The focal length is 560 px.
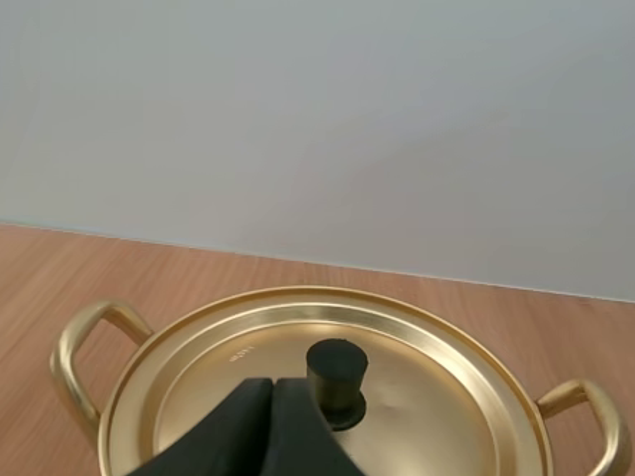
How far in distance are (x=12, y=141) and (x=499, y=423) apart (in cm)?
37.5

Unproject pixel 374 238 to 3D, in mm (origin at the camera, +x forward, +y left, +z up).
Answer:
(428, -44, -1)

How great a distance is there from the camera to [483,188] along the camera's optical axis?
40.1 centimetres

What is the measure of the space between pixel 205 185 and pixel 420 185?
0.157 meters

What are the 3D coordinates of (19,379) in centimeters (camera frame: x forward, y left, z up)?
(29.9, 15.9, -7.6)

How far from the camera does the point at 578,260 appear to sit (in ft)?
1.393

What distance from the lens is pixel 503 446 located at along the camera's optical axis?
0.647 ft

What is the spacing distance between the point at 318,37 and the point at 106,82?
0.145 m

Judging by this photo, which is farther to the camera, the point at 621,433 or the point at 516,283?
the point at 516,283

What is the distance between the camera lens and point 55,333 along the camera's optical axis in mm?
334

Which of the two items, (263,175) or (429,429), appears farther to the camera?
(263,175)

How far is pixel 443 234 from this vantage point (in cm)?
42.2

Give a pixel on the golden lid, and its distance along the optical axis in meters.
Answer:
[442,419], 0.209 meters

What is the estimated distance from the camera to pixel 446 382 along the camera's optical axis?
0.229 m

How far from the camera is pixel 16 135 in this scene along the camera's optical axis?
40.2 cm

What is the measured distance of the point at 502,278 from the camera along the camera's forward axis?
43.9 centimetres

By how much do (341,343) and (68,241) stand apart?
0.296m

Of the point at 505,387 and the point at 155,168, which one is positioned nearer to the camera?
the point at 505,387
